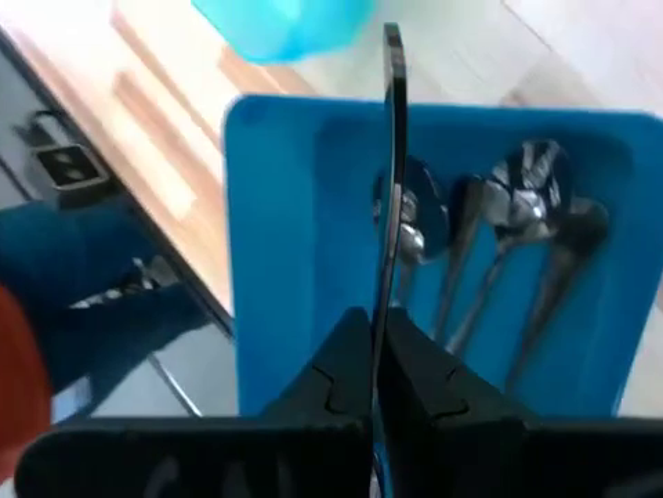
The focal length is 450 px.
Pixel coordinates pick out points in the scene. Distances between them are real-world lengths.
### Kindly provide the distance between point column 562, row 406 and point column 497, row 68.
171 millimetres

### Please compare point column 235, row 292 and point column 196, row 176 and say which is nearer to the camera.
point column 235, row 292

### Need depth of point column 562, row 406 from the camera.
230 millimetres

